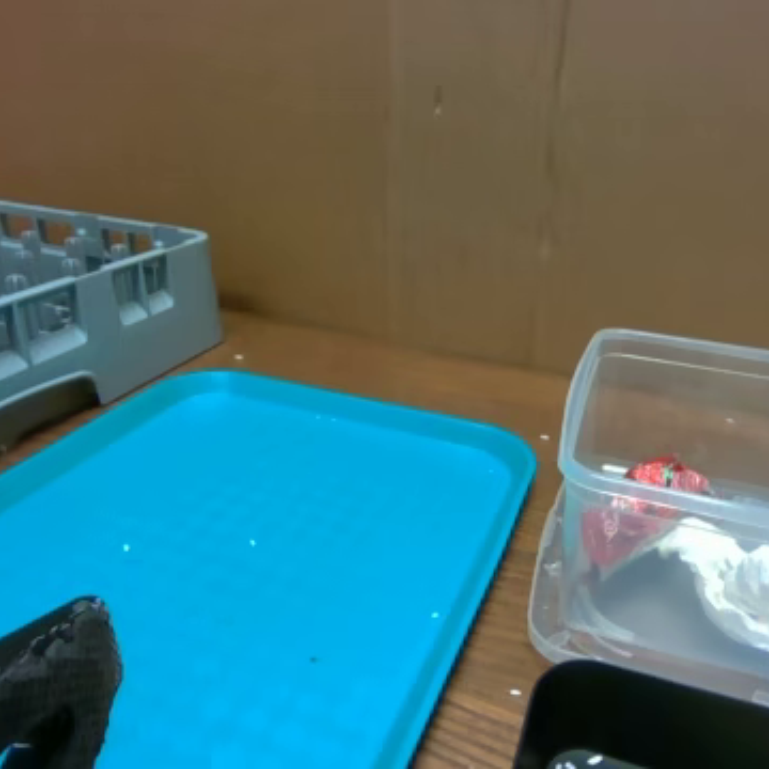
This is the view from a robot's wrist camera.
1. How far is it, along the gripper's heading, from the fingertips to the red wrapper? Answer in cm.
17.7 centimeters along the approach axis.
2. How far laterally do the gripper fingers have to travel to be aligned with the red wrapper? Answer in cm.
Estimate: 7.9 centimeters right.
